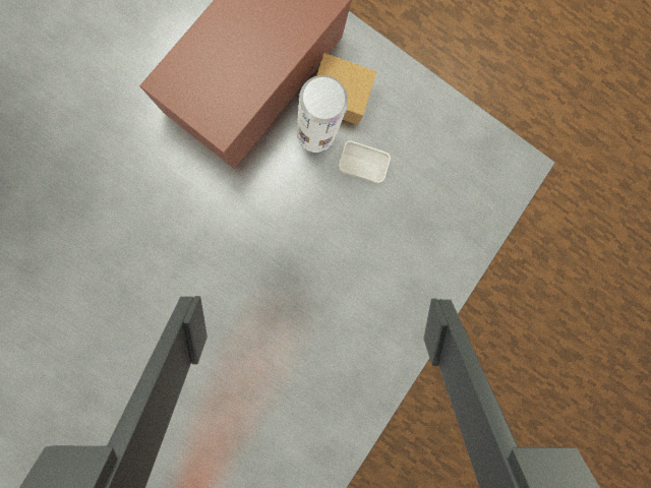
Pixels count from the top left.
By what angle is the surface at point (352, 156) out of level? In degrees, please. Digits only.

0

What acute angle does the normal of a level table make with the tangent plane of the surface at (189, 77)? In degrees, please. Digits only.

90

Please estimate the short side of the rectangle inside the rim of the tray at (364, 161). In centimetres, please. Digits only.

4

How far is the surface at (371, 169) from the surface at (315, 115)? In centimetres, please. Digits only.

16

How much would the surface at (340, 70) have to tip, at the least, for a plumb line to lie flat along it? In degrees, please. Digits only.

90

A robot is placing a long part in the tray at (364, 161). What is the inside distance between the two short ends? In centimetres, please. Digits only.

6

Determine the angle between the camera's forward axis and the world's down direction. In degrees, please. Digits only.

6

